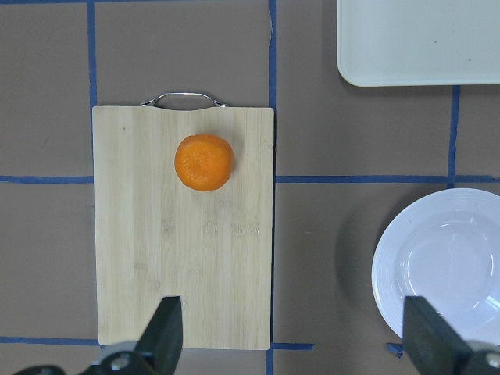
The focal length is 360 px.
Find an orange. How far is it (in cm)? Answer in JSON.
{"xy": [204, 162], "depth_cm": 41.3}
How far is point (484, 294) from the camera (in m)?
0.49
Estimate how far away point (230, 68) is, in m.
0.48
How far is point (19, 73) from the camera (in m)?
0.49
